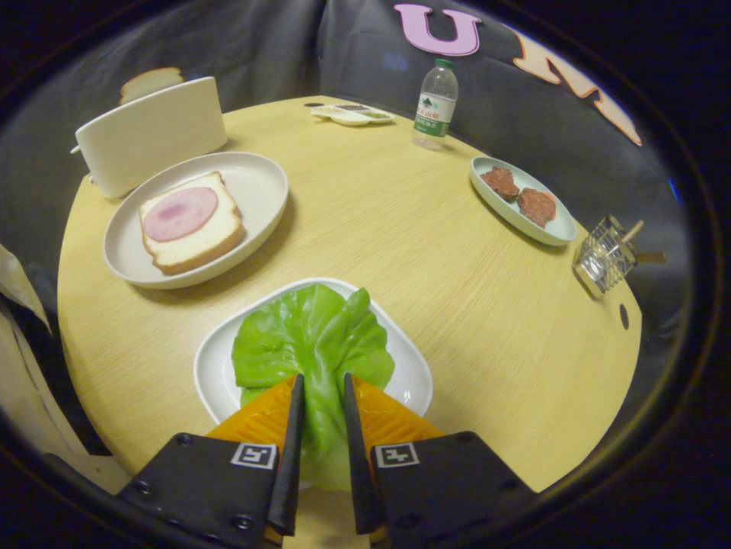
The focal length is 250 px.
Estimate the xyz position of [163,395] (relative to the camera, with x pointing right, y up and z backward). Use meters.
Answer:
(-0.147, -0.104, -0.118)

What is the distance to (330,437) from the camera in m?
0.10

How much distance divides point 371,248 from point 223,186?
178 millimetres

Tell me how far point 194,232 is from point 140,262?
70 millimetres

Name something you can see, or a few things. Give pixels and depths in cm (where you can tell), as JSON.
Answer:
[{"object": "bottom bread", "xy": [190, 223], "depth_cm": 18.2}, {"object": "big round wooden table", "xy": [415, 252], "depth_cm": 24.2}, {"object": "white tray", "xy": [213, 366], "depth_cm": 14.2}, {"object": "leafy greens", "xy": [312, 339], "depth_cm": 14.2}, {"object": "round plate", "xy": [259, 190], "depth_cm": 24.4}, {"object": "water bottle", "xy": [435, 103]}]

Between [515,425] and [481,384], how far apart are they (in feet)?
0.21

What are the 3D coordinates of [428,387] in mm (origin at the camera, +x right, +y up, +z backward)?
(47, -91, -157)

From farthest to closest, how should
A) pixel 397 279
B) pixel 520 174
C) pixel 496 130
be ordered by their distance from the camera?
pixel 496 130, pixel 520 174, pixel 397 279

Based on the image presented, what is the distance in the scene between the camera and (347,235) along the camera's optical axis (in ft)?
0.80

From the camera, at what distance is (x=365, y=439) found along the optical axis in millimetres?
76

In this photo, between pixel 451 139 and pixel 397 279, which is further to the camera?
pixel 451 139

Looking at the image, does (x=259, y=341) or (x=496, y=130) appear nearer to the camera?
(x=259, y=341)

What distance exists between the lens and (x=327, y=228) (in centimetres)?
24.3

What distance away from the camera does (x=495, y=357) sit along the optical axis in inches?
7.33

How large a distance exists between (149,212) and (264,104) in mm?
606

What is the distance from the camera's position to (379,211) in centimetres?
27.0

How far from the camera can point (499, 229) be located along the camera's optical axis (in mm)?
286

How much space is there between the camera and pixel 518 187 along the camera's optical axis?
33.1cm
